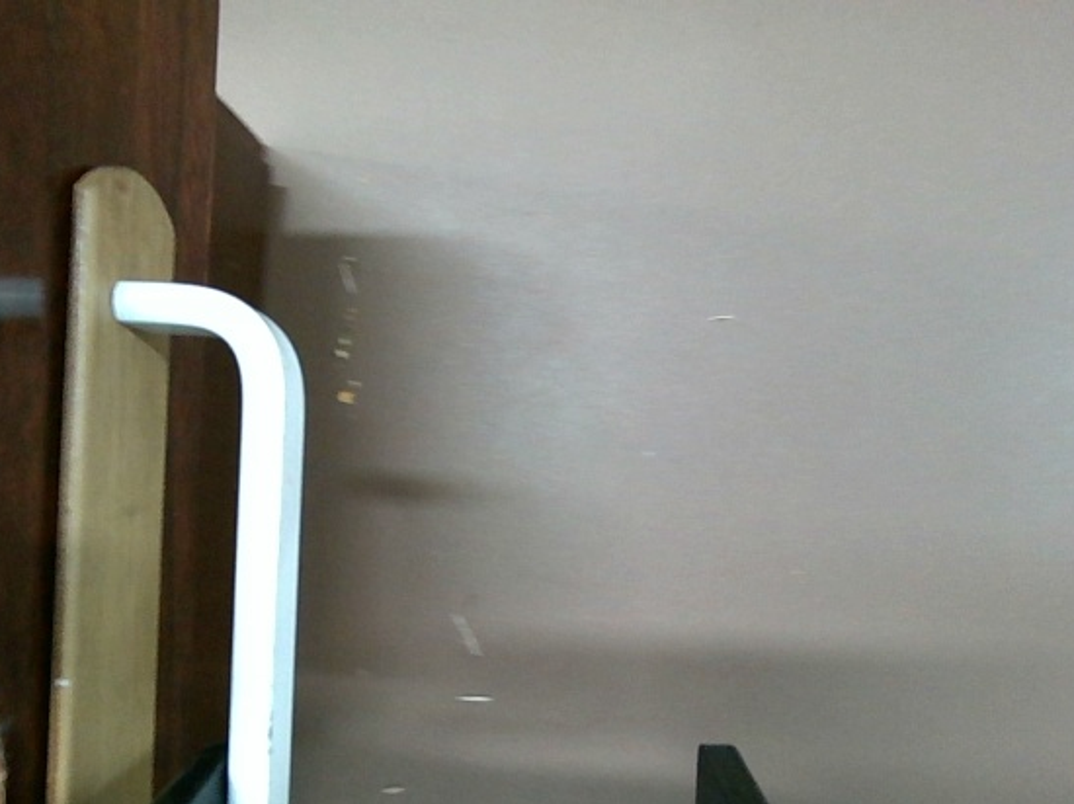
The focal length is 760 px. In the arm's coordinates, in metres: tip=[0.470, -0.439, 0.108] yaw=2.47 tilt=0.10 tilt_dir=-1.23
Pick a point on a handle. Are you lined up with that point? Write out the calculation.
Handle: pixel (151, 307)
Where the gripper would land: (521, 636)
Offset right in the image ≈ -0.054 m
Offset up in the image ≈ 0.095 m
Image right, in the arm's axes = (cos(yaw), sin(yaw)) = (cos(2.47), sin(2.47)) = (-0.783, 0.622)
Image up, in the arm's axes = (-sin(yaw), cos(yaw)) = (-0.622, -0.783)
Move = offset right * image right + offset up * image up = -0.054 * (-0.783, 0.622) + 0.095 * (-0.622, -0.783) = (-0.017, -0.108) m
New position = tip + move = (0.470, -0.439) + (-0.017, -0.108) = (0.453, -0.547) m
Distance to move = sqrt((-0.017)^2 + (-0.108)^2) = 0.109 m
Lined up (within 0.02 m)? 0.109 >= 0.02, so no
